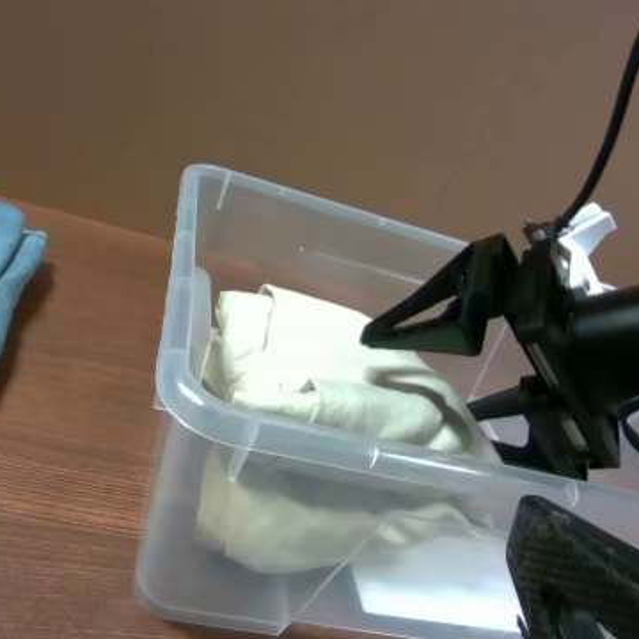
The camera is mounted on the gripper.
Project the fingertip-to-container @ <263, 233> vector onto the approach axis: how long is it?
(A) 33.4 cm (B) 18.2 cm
A

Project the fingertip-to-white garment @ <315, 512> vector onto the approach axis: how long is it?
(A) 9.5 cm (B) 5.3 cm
A

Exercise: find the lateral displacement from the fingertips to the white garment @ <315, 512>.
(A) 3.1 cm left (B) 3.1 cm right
B

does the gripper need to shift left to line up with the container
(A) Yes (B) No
B

